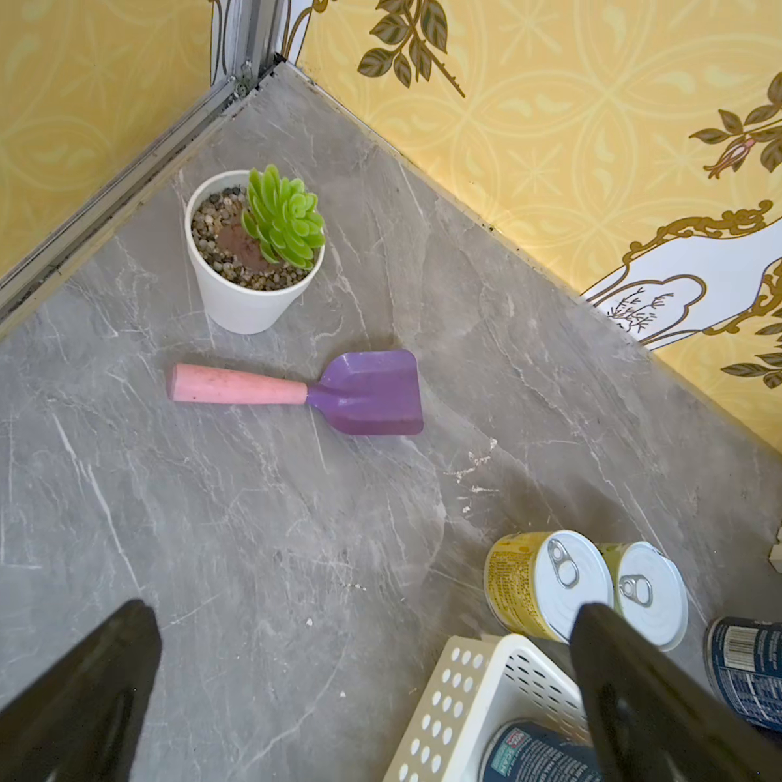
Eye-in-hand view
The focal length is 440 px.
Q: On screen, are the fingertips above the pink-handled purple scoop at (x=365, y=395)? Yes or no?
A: No.
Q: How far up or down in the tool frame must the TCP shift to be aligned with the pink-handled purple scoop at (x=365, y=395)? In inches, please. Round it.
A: The gripper's vertical error to the pink-handled purple scoop at (x=365, y=395), expressed in its own frame, is 4 in down.
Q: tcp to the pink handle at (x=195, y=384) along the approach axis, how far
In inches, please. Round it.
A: The along-axis distance from the fingertips to the pink handle at (x=195, y=384) works out to 8 in.
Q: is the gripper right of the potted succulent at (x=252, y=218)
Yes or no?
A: Yes
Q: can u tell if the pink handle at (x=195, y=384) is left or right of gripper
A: Relative to the gripper, the pink handle at (x=195, y=384) is on the left.
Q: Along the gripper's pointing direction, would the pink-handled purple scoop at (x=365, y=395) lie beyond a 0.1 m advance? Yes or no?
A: Yes
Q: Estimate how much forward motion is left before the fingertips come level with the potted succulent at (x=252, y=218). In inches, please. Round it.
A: The potted succulent at (x=252, y=218) lies ahead of the gripper tips, along the gripper axis, by 9 in.
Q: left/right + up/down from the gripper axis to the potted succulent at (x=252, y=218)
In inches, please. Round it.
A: To line the gripper up with the potted succulent at (x=252, y=218) in its own frame, it should move 3 in left and 2 in up.
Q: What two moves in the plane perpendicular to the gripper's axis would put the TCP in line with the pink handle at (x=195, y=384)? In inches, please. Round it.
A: The sideways and vertical offset from the gripper's axis to the pink handle at (x=195, y=384) is 4 in left and 2 in down.
